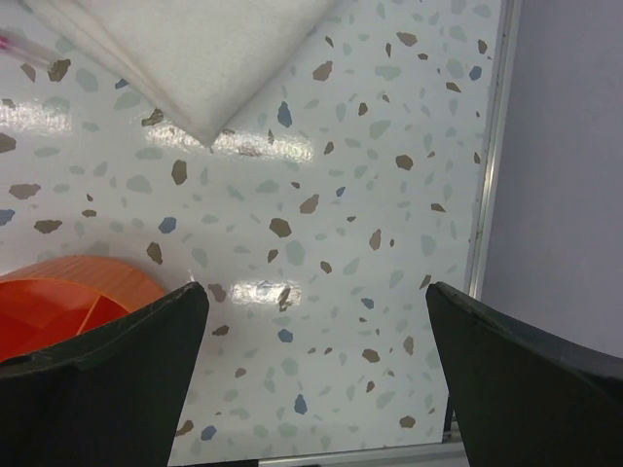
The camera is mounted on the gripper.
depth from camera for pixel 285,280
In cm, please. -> 35.7 centimeters
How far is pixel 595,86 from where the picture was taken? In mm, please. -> 334 millimeters
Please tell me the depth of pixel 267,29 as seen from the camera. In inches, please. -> 11.3 inches
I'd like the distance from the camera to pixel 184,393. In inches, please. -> 4.9 inches
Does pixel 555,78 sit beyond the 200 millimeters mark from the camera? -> yes
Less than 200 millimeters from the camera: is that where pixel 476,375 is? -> yes
